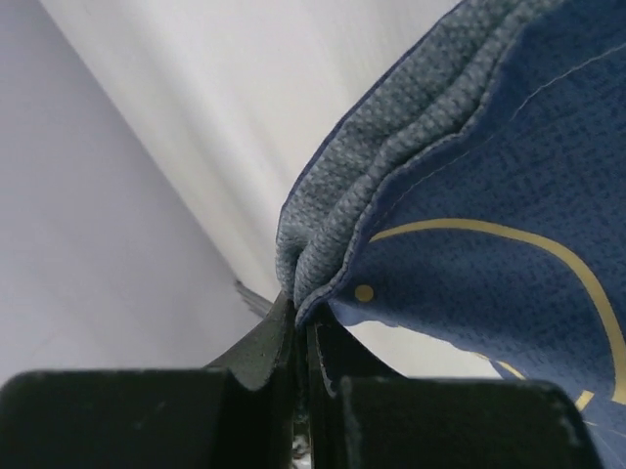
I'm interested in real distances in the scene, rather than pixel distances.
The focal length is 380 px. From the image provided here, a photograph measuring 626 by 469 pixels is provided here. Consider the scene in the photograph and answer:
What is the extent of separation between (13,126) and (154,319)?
1.281 ft

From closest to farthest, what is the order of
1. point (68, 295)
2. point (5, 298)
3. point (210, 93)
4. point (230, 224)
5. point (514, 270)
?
point (514, 270) < point (210, 93) < point (230, 224) < point (5, 298) < point (68, 295)

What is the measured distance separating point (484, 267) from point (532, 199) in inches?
1.07

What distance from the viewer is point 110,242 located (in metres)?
0.66

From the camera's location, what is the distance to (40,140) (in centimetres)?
58.1

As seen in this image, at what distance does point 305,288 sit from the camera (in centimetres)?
11.5

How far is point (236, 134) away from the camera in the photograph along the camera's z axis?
318mm

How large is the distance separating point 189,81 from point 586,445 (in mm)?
348

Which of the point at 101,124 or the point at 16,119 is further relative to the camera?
the point at 101,124

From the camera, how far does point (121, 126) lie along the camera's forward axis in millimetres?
640

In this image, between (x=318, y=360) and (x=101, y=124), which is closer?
(x=318, y=360)

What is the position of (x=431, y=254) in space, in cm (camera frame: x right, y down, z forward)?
(4.2, 0.6, 13.6)

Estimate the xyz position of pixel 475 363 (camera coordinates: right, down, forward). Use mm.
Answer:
(119, 92, 277)

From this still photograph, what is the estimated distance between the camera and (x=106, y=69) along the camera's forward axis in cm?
47.9

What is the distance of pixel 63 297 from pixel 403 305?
67.6 centimetres

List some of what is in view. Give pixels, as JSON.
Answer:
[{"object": "dark blue cloth", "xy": [489, 187]}]

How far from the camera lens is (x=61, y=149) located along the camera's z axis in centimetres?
59.8

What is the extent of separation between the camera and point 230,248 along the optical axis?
2.059ft
